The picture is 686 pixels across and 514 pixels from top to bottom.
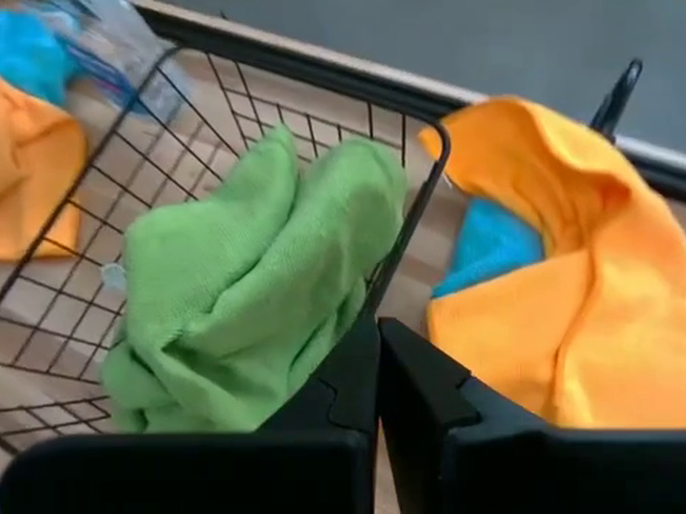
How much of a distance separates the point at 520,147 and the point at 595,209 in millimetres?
71

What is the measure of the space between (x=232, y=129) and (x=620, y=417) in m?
0.40

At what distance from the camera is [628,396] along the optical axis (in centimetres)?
30.0

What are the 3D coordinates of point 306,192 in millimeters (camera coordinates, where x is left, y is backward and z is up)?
(24, -297, 42)

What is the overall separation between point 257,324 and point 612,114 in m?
0.31

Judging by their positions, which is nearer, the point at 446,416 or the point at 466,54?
the point at 446,416

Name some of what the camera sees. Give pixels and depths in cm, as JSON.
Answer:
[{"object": "blue towel", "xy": [486, 243], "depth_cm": 35.5}]

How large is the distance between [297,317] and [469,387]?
24.6 centimetres

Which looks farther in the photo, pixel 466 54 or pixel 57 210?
pixel 466 54

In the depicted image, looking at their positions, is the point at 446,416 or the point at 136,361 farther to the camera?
the point at 136,361

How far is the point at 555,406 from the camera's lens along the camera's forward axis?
295mm

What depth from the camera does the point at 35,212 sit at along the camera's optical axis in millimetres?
446

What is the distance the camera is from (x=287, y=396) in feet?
1.03

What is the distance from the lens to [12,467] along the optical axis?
0.03 metres

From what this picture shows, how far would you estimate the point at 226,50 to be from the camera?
0.47 m

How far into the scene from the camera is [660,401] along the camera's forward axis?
0.30 meters

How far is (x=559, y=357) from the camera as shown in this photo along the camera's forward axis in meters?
0.30

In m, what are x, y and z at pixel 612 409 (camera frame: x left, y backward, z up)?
(-0.173, -0.298, -0.098)
